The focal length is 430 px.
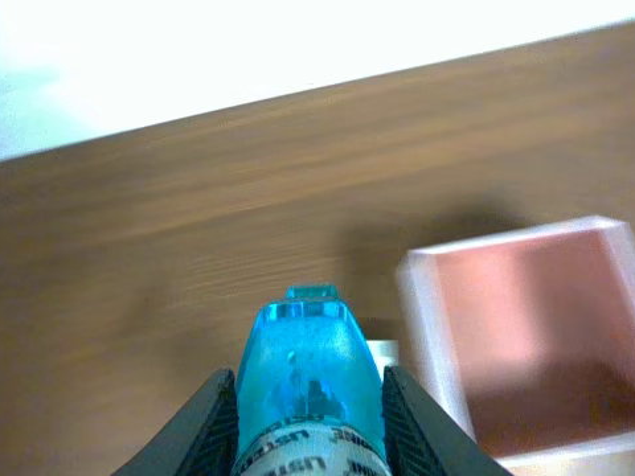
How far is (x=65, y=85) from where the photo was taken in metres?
0.477

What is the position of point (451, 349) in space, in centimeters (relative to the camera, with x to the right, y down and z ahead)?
(14.7, 12.2, 46.9)

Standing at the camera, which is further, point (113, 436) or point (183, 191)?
point (183, 191)

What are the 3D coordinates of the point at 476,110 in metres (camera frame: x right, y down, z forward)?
(0.206, -0.165, 0.556)

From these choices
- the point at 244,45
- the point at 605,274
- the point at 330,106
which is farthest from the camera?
the point at 330,106

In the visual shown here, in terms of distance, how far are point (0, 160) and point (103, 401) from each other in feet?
1.157

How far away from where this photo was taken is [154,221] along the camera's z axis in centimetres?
53.0

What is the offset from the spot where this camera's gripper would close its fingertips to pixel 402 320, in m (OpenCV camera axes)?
(0.097, 0.059, 0.387)

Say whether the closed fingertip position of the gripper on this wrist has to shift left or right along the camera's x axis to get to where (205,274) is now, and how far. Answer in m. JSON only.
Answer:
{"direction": "left", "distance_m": 0.131}

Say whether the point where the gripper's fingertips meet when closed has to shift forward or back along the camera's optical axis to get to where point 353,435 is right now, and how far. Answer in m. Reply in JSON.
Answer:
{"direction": "back", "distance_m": 0.018}

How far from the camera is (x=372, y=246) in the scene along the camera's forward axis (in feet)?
1.670

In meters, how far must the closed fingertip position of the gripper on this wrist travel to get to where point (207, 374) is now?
0.416

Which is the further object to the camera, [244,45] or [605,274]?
[244,45]

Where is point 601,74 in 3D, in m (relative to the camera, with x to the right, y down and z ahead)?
(0.376, -0.216, 0.565)

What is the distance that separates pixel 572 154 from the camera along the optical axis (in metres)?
0.534

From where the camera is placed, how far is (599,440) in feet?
1.197

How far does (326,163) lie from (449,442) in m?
0.496

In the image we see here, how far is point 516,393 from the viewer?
0.453 meters

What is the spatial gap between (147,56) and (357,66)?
0.256 metres

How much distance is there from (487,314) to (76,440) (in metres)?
0.472

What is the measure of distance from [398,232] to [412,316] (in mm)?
100

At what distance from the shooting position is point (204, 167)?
549 millimetres

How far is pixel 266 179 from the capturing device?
1.771 feet

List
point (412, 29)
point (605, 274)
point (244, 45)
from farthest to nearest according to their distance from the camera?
1. point (412, 29)
2. point (244, 45)
3. point (605, 274)

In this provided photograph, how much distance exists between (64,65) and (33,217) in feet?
0.664

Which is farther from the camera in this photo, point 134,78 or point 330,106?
point 330,106

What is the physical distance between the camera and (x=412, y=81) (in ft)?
1.877
